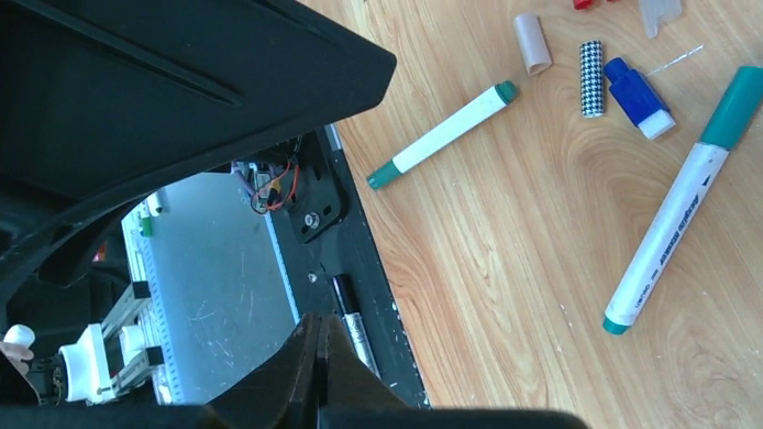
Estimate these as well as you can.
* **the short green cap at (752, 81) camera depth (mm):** 183
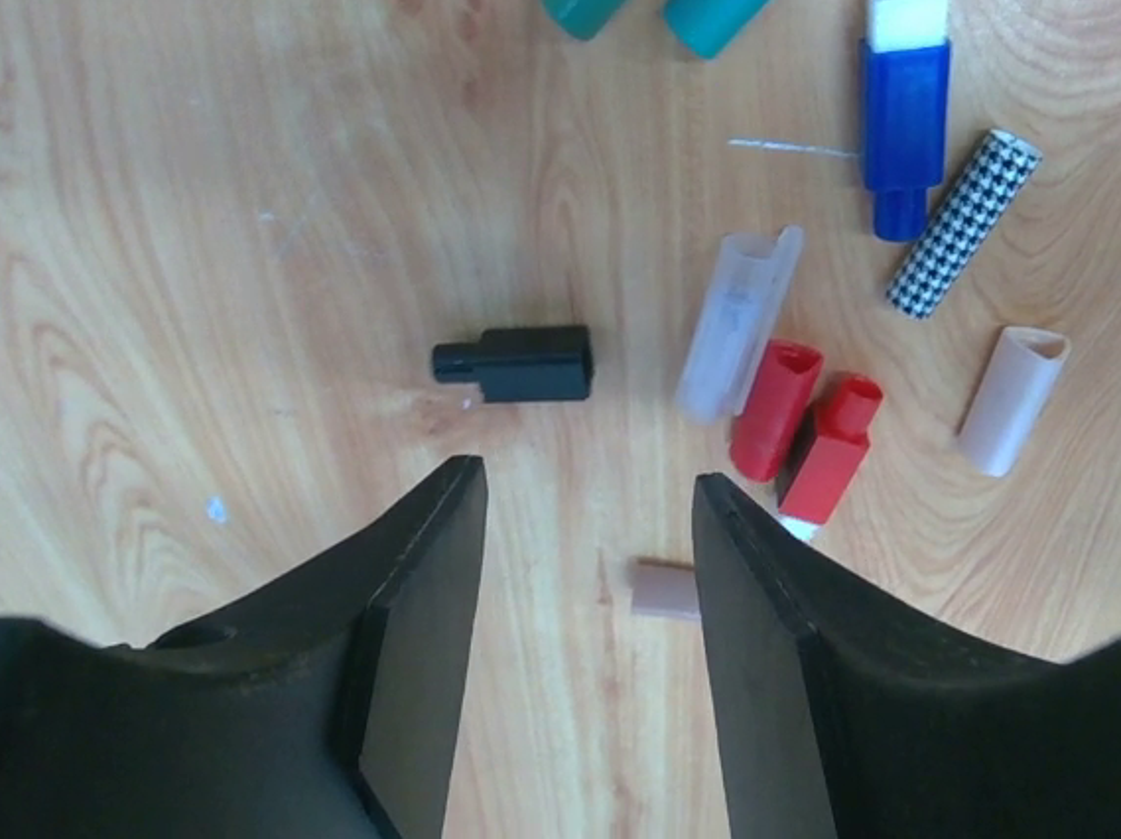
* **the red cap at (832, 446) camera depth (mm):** 175
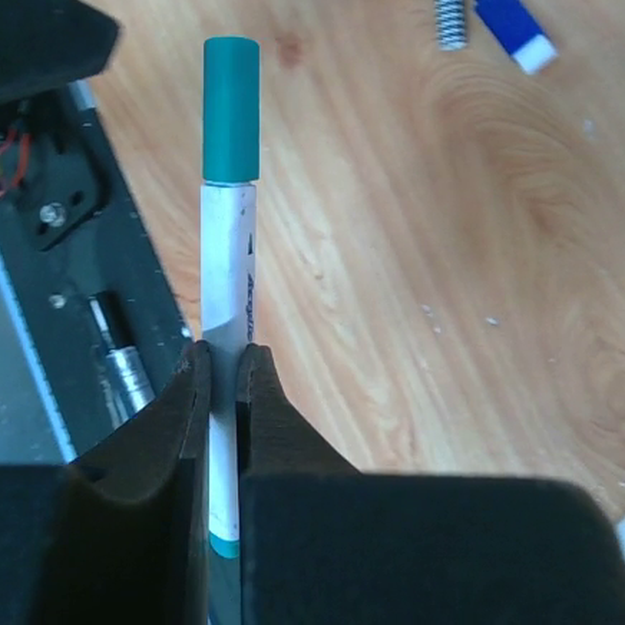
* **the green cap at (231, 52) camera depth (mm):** 129
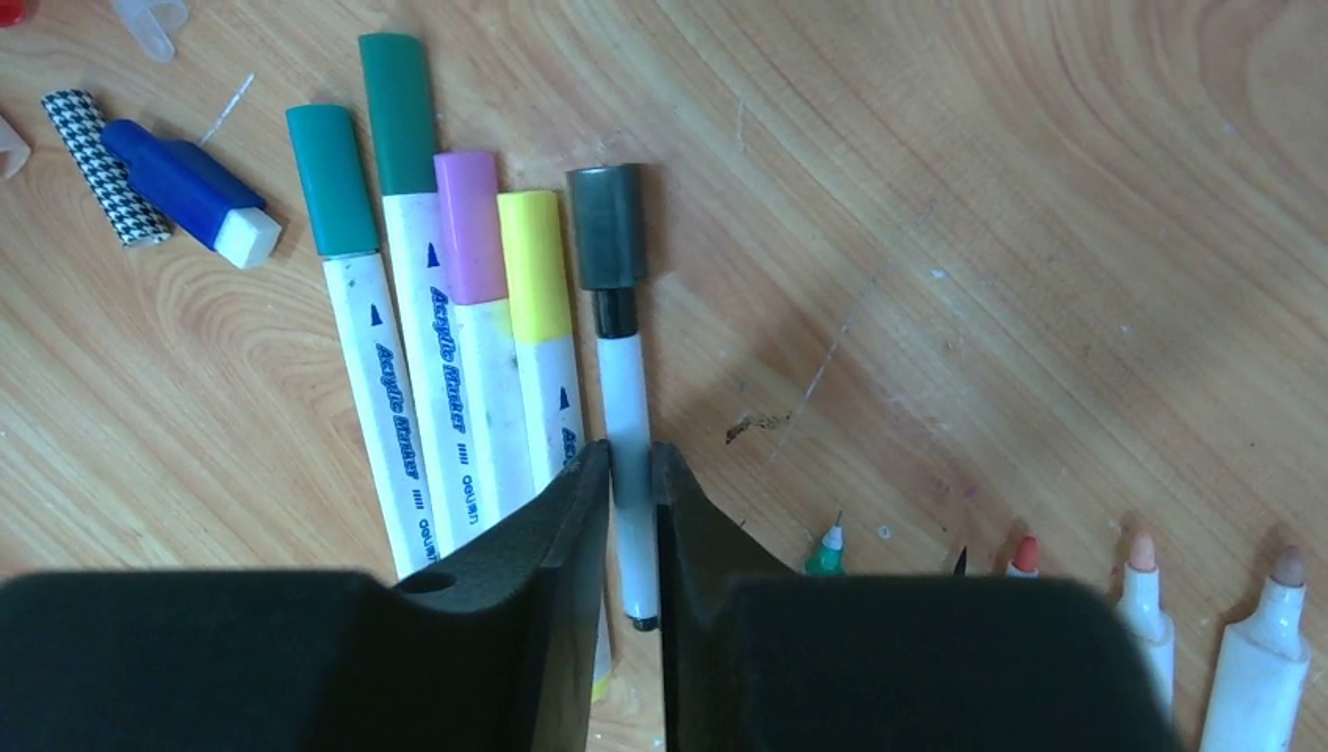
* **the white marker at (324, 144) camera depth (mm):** 139
